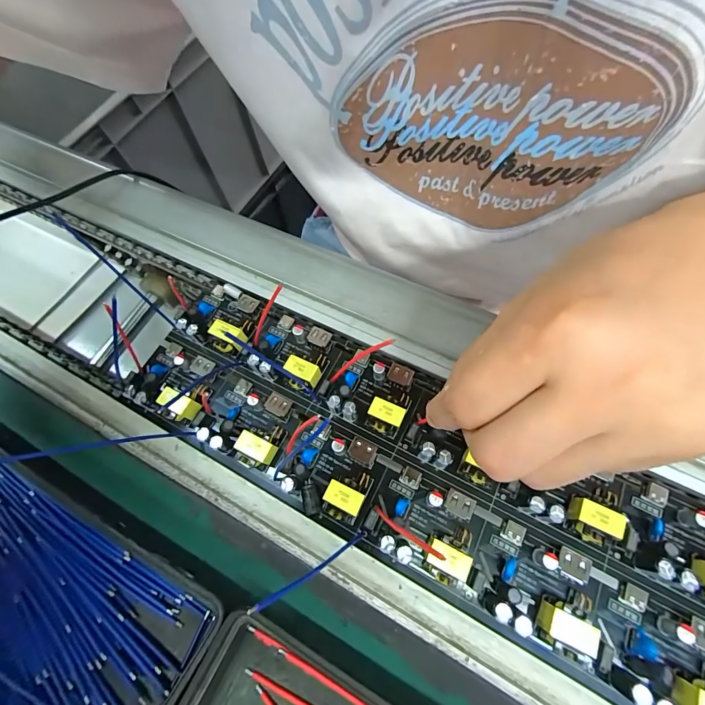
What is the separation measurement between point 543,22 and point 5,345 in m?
0.326

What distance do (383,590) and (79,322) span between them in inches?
14.46

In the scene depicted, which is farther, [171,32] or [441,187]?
[171,32]

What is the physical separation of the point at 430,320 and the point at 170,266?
183 mm

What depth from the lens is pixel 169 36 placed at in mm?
250

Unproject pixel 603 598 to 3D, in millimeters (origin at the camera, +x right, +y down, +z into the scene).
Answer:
(110, 108, 156)

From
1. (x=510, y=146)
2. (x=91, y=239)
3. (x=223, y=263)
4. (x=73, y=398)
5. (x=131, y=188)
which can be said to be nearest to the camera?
(x=510, y=146)

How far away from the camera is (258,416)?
0.654 ft

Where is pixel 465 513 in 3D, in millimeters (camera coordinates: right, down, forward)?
(53, 75, 167)

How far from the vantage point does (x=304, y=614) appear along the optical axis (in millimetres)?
148

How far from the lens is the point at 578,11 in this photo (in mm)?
133

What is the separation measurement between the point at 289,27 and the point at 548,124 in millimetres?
129

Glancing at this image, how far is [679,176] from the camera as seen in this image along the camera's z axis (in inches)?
6.85

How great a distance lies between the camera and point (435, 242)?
9.60 inches

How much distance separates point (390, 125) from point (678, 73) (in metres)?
0.121

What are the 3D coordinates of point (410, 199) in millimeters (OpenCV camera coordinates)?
(38, -100, 233)

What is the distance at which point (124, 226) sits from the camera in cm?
25.7

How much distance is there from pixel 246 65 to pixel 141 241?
135mm

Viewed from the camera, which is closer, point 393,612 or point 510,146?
point 393,612

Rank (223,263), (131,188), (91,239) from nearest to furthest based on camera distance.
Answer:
(223,263), (131,188), (91,239)

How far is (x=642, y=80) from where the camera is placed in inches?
5.42

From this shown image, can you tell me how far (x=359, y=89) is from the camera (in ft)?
0.589

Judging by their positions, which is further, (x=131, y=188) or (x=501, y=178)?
(x=131, y=188)
